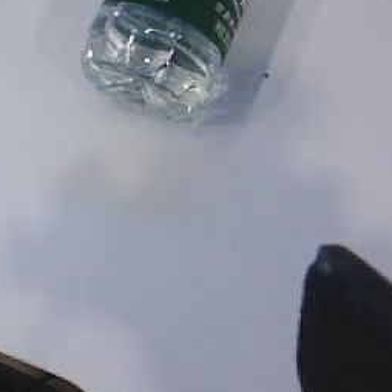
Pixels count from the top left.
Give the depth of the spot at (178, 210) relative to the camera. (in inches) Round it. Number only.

14

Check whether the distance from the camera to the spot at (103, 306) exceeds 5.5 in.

Yes.

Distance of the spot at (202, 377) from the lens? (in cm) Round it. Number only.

33

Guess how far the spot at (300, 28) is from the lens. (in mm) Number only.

362

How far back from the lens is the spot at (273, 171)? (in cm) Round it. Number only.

35

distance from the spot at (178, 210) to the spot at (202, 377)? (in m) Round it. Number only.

0.07

